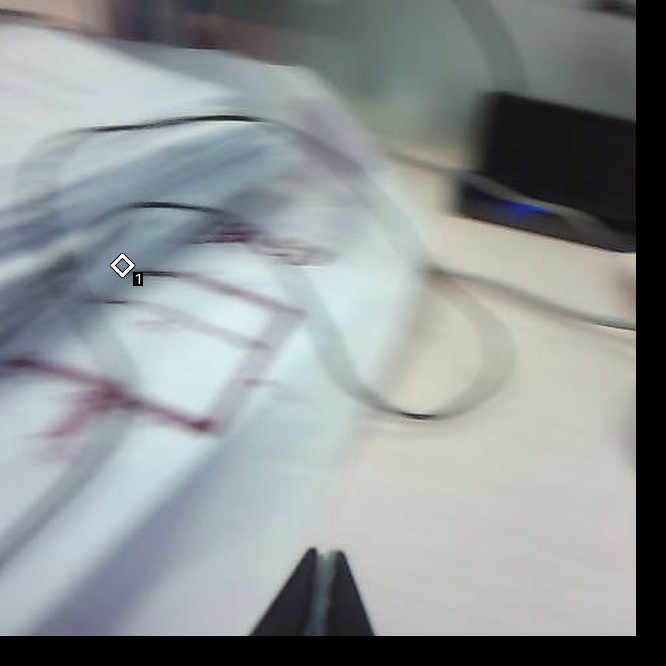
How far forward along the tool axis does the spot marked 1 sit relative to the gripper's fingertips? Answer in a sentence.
The approach depth from the fingertips to the spot marked 1 is about 0.213 metres.
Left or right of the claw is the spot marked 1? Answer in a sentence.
Relative to the end effector, the spot marked 1 falls on the left.
